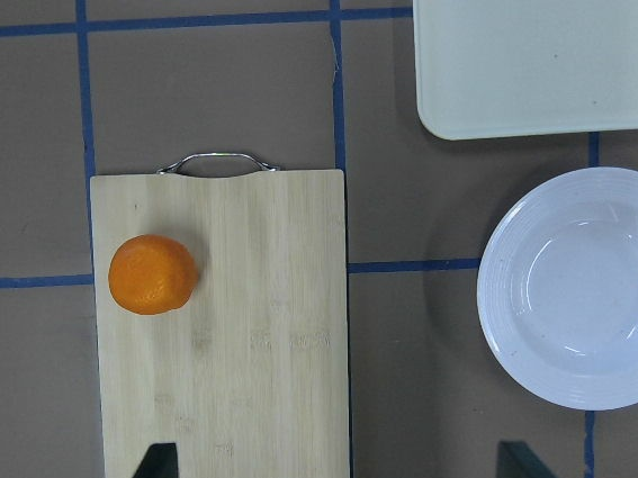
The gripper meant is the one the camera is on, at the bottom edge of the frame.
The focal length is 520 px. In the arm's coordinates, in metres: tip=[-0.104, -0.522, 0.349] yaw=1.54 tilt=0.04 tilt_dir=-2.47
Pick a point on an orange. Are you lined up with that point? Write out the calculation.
Orange: at (153, 274)
Spot straight below the gripper: (313, 304)
Offset right in the picture ≈ -0.137 m
Offset up in the picture ≈ 0.035 m
Picture right, in the arm's axes = (cos(yaw), sin(yaw)) = (cos(1.54), sin(1.54)) = (0.031, 1.000)
Picture up, in the arm's axes = (-sin(yaw), cos(yaw)) = (-1.000, 0.031)
Move = offset right × picture right + offset up × picture up = -0.137 × (0.031, 1.000) + 0.035 × (-1.000, 0.031) = (-0.039, -0.136) m
Target = tip + move = (-0.104, -0.522) + (-0.039, -0.136) = (-0.143, -0.658) m
Length of the move = √((-0.039)² + (-0.136)²) = 0.141 m
Lined up (within 0.02 m)? 0.141 ≥ 0.02, so no
